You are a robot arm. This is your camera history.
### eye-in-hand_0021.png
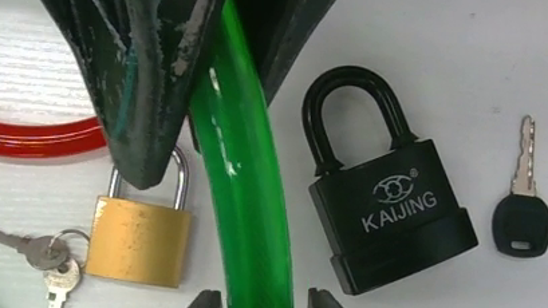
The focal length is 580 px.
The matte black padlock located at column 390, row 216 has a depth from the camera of 0.22 m.
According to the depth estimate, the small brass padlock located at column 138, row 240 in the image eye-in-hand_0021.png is 0.22 m from the camera.
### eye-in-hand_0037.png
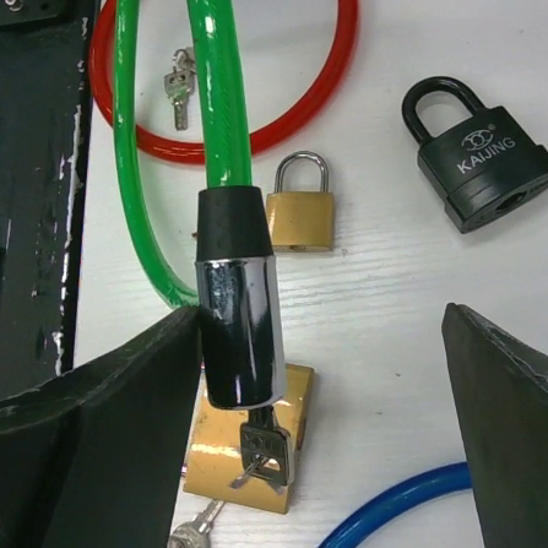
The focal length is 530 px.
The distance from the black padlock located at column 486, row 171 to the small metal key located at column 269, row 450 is 0.18 m.
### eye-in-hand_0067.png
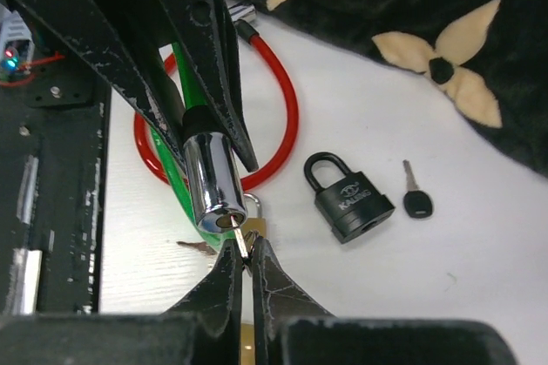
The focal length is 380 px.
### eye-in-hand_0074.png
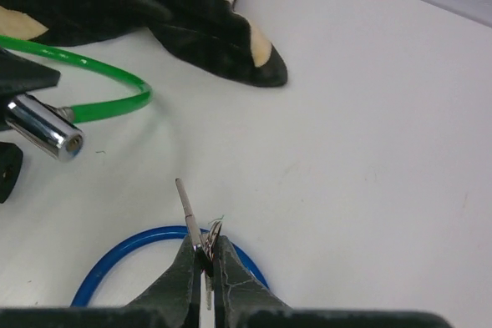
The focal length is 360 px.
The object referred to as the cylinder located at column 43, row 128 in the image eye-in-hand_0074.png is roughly 0.05 m long.
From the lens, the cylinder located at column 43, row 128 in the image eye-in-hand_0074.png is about 0.20 m away.
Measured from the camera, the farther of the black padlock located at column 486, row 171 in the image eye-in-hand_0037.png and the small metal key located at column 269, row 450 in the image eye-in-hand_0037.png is the black padlock.
